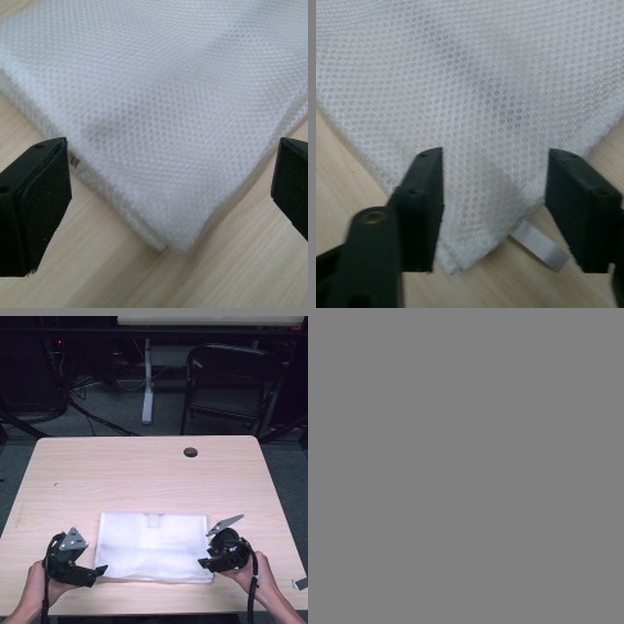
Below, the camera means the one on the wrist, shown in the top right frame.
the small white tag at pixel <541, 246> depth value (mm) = 138
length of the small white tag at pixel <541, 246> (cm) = 2.8
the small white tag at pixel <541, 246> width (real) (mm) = 10
